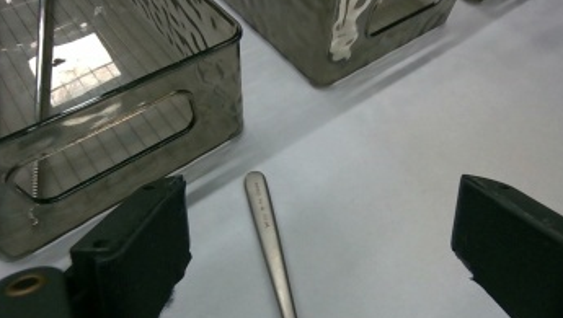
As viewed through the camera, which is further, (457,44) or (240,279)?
(457,44)

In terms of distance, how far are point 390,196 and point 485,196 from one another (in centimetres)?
13.0

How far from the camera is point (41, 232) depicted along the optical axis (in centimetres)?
17.7

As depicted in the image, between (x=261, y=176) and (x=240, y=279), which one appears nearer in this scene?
(x=240, y=279)

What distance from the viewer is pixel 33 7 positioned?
0.959ft

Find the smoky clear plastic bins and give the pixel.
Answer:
(111,113)

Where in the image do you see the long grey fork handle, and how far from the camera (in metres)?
(273,247), 0.189 metres

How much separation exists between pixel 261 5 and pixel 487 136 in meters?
0.183

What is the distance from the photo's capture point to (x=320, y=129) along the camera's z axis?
0.236 m

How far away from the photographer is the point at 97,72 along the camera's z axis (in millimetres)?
255

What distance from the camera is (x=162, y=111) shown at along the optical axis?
0.236 metres

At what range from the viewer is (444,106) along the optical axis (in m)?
0.252

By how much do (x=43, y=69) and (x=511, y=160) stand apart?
12.86 inches

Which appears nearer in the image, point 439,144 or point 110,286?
point 110,286

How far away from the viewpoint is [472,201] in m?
0.087

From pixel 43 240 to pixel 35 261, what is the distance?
0.012 m

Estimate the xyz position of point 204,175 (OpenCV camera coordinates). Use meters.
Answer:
(-0.046, 0.010, 0.214)

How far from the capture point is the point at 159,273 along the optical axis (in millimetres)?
81

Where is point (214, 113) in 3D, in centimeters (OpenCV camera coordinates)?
(-3.7, -2.5, 19.8)
